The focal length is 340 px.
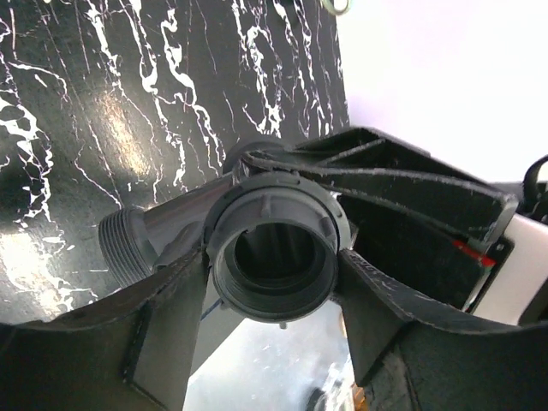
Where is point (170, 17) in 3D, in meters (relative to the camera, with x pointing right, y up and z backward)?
(-0.111, 0.202, -0.350)

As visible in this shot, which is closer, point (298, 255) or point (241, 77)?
point (298, 255)

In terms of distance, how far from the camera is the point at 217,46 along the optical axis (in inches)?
15.94

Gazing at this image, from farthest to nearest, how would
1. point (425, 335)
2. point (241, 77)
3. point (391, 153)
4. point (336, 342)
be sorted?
point (336, 342) → point (241, 77) → point (391, 153) → point (425, 335)

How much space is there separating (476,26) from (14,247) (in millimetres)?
705

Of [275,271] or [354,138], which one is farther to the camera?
[354,138]

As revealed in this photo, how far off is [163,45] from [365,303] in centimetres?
34.8

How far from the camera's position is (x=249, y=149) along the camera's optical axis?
21.5cm

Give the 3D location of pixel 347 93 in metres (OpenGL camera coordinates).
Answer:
(0.156, 0.250, -0.723)

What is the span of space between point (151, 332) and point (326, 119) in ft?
1.973

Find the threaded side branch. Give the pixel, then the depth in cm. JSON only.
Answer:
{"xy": [120, 249], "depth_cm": 17.9}

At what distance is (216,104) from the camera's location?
41.3cm

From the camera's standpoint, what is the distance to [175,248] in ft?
0.563

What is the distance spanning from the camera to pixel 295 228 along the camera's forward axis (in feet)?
0.507

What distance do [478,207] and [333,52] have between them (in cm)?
57.7

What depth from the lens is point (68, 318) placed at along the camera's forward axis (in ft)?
0.224

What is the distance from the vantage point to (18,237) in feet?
0.864

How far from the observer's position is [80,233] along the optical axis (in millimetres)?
301
